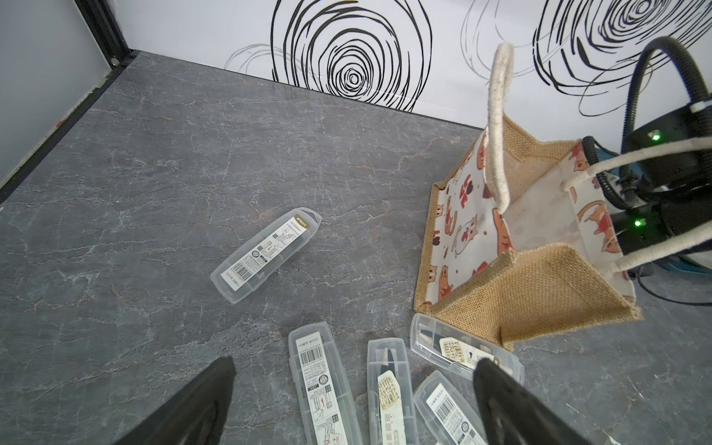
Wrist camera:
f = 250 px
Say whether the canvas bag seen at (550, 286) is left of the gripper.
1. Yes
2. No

2

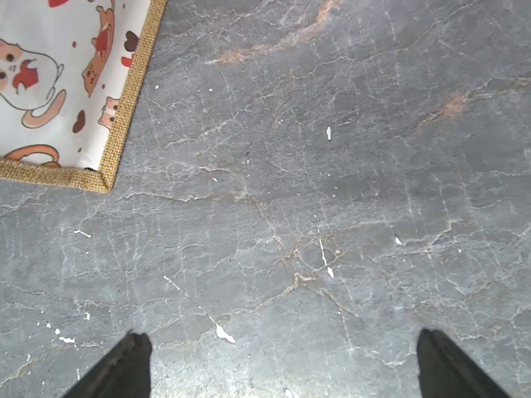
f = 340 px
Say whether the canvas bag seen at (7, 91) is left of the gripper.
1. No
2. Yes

2

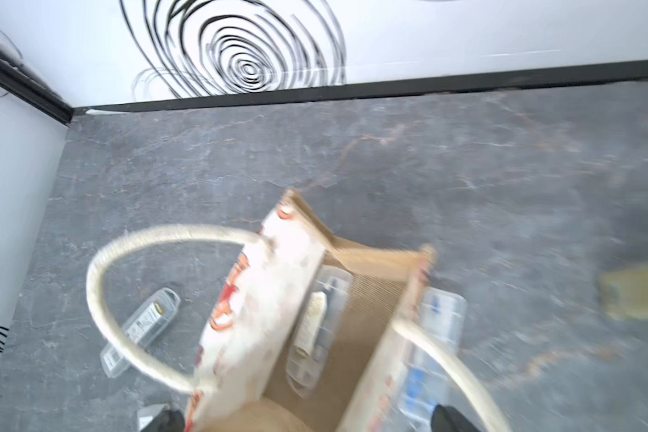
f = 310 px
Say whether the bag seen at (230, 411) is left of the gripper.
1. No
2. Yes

2

